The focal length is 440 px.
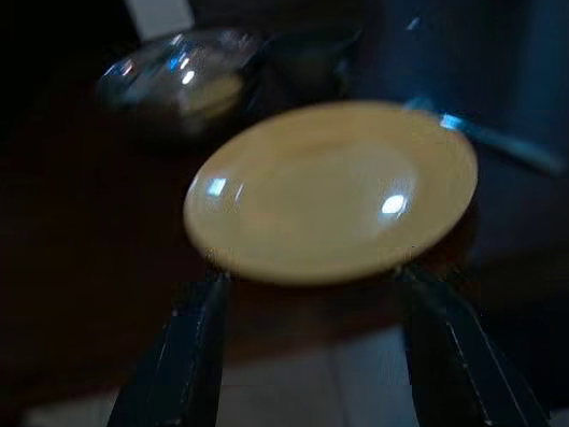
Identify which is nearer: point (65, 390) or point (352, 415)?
point (65, 390)

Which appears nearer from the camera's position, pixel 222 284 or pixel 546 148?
pixel 222 284

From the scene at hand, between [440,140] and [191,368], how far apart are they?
32.5 centimetres

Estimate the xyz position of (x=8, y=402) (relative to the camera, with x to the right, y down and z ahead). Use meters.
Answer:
(-0.171, 0.117, 0.266)

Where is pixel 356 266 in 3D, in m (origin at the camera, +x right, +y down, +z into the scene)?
(0.045, 0.033, 0.273)

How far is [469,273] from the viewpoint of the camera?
0.263 metres

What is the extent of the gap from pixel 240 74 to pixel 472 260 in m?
0.283

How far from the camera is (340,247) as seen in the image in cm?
29.9

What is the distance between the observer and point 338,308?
0.263 metres

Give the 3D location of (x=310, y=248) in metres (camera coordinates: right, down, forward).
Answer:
(0.018, 0.024, 0.306)

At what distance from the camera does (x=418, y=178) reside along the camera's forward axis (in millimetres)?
339

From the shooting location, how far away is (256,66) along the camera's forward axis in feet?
1.471

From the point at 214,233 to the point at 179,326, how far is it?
0.791ft

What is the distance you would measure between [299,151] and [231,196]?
0.264ft

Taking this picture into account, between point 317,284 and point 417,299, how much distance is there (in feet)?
0.618

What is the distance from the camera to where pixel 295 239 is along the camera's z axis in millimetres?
317

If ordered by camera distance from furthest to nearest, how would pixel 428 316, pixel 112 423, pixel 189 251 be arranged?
pixel 189 251, pixel 428 316, pixel 112 423

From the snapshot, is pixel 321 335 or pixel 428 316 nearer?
pixel 428 316

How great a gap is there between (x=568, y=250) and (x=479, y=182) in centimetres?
8.1

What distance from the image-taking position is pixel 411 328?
3.75 inches

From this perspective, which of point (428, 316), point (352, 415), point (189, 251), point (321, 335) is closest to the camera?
point (428, 316)

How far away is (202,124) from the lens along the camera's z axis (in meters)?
0.396

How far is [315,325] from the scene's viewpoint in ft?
0.847
